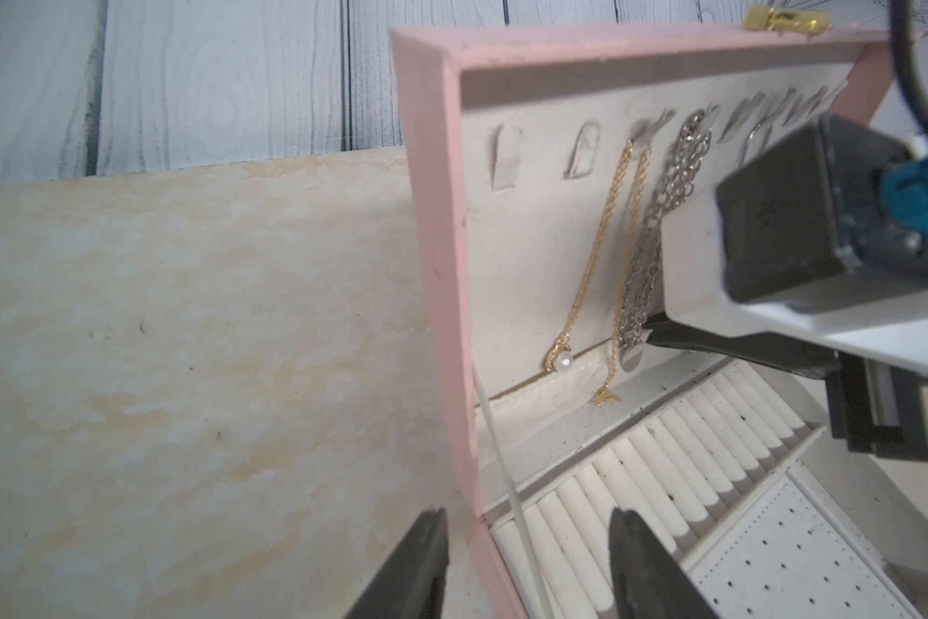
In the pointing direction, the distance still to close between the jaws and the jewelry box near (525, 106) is 3.8 centimeters.
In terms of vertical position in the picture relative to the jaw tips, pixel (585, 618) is further down.
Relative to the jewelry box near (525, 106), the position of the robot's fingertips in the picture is lower.
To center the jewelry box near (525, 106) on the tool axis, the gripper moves 0.2 centimeters to the right and 9.0 centimeters up.
